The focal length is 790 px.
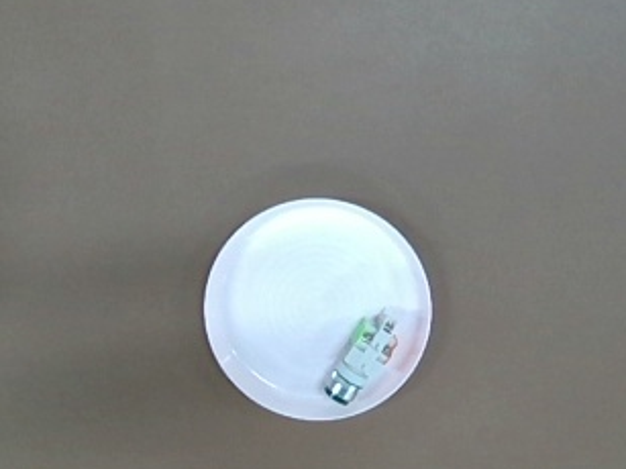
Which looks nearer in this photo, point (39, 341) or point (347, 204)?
point (347, 204)

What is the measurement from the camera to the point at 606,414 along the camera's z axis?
2.169 feet

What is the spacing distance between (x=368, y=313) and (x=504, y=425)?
152 millimetres

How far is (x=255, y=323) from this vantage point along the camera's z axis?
0.655 meters

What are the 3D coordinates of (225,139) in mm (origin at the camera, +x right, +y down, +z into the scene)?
(-71, -77, 639)

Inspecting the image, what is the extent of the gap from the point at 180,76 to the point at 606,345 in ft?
1.356

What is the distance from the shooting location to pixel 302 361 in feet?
2.162

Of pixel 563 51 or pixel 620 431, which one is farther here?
pixel 620 431

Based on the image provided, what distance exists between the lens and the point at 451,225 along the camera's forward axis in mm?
641

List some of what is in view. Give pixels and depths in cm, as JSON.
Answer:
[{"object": "pink plate", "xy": [286, 296], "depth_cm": 65.0}]

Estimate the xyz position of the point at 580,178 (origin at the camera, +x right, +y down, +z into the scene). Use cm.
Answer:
(21.6, -4.5, 63.0)

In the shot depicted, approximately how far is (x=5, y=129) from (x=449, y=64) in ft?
1.195

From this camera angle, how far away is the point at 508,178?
2.077 feet

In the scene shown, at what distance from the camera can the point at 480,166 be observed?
24.90 inches

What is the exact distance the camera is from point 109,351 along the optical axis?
2.205 feet

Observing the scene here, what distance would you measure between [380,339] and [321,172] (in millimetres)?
142

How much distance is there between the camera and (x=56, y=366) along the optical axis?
2.219 ft
